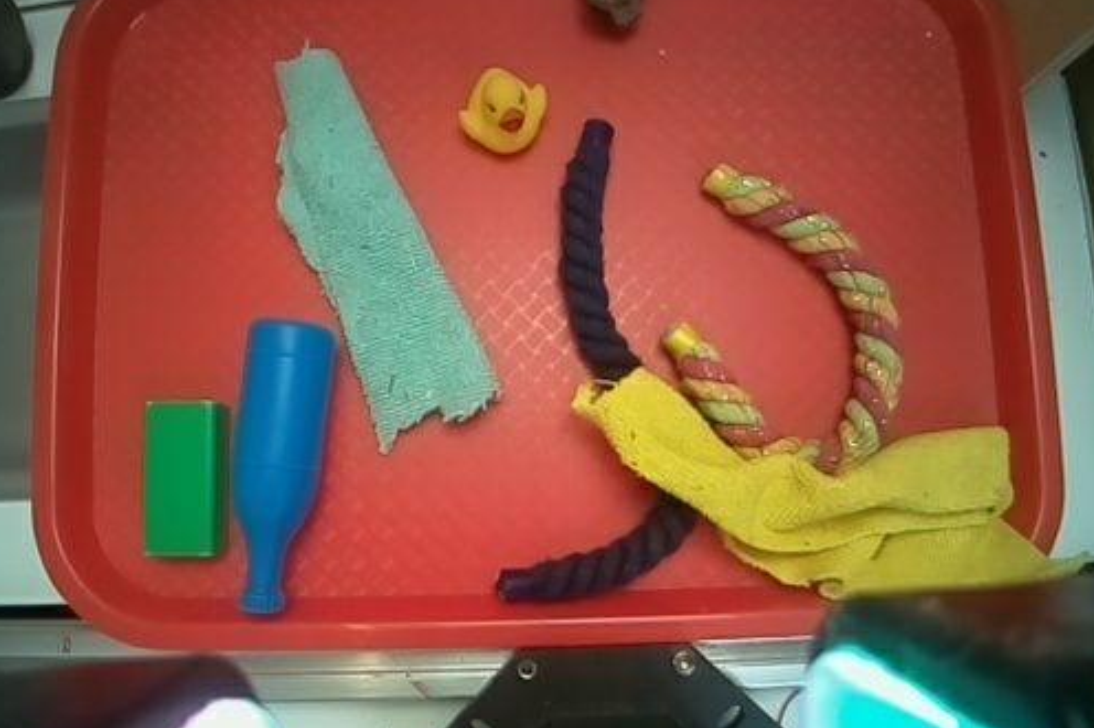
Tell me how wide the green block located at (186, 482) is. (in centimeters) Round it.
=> About 3 cm, judging by the image.
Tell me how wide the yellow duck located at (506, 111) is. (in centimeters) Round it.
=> About 3 cm, judging by the image.
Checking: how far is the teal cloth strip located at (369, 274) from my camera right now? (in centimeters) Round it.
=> About 29 cm.
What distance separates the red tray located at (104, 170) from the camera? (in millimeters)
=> 296 mm from the camera.
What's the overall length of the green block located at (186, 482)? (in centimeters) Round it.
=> I'd guess 6 cm.
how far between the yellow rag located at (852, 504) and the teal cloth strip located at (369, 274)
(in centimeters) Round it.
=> Approximately 21 cm.
